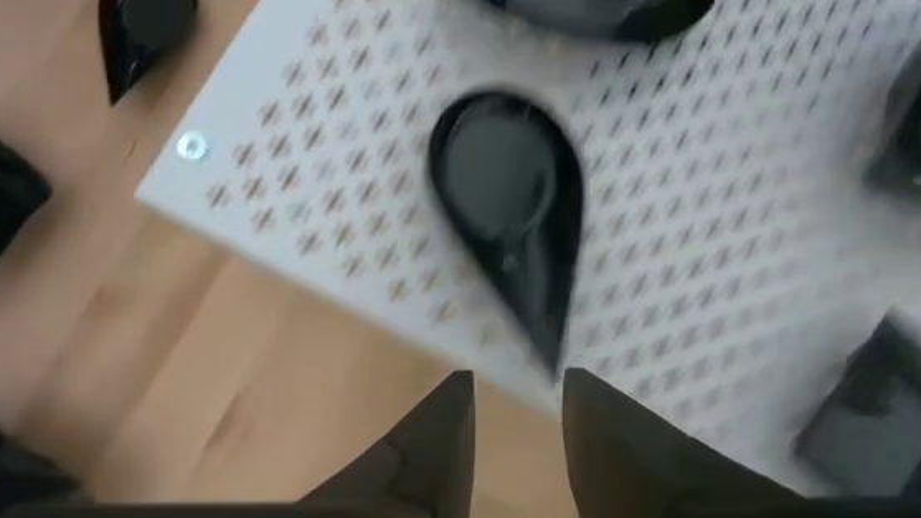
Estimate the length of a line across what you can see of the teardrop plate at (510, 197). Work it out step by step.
Physical size ≈ 4.1 cm
Opposite edges: (474, 258), (582, 187)
Size in the image = √((582 - 474)² + (258 - 187)²) = 129 px
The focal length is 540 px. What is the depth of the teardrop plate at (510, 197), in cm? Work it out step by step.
Distance from the camera = focal length × physical size / size in the image = 540 × 4.1 / 129 = 17.2 cm
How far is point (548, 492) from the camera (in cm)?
30.7
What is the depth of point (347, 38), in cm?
17.8
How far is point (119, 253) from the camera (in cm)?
29.0
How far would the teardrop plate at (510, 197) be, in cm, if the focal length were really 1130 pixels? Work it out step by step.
Distance from the camera = focal length × physical size / size in the image = 1130 × 4.1 / 129 = 35.9 cm
